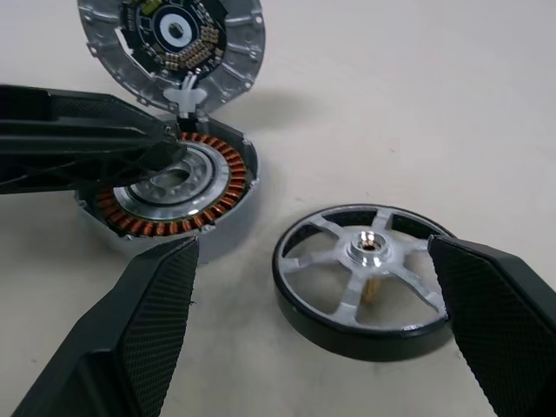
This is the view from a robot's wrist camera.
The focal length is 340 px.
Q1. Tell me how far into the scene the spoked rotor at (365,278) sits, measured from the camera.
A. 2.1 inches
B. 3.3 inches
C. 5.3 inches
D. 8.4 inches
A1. C.

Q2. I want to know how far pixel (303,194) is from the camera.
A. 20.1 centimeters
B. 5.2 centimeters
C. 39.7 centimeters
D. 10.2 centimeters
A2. A.

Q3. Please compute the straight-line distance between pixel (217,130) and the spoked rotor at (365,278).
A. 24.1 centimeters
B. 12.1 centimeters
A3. B.

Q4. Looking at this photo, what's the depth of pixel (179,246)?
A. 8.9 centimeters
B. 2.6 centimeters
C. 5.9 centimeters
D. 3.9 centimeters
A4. A.

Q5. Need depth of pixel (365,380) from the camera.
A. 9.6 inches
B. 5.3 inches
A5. B.

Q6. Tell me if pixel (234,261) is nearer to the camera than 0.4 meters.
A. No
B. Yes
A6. B.

